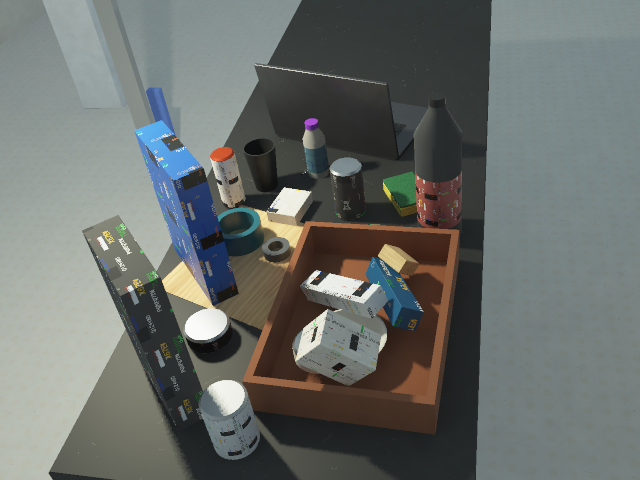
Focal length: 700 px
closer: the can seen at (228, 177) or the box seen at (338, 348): the box
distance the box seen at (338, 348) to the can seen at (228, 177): 2.0 feet
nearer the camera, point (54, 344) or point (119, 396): point (119, 396)
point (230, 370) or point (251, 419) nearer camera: point (251, 419)
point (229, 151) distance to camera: 4.9 feet
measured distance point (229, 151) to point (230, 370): 1.7 feet
